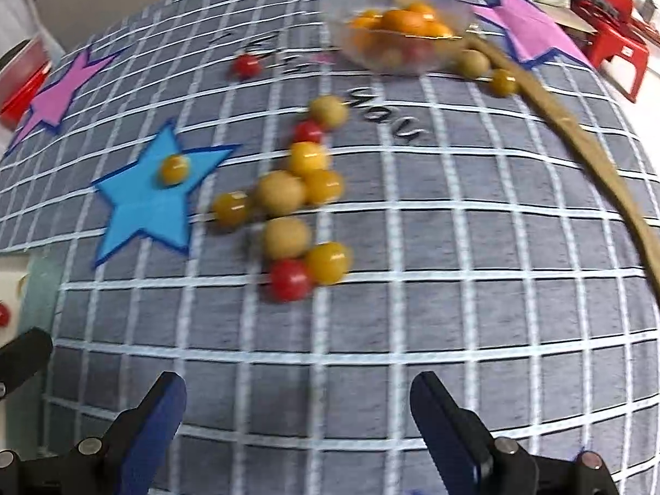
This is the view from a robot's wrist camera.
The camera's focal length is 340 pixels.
[request] If the image is covered over from the top downward, is the red cherry tomato at (288,276) hidden before the pink star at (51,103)?
[reply] no
[request] A horizontal scan of the image sees the red cherry tomato at (288,276) before the pink star. At which edge, right or left, does the scan finish?
[reply] left
[request] If a divider is placed between the red cherry tomato at (288,276) and the pink star, on which side of it in the image does the red cherry tomato at (288,276) end up, left or right?
[reply] right
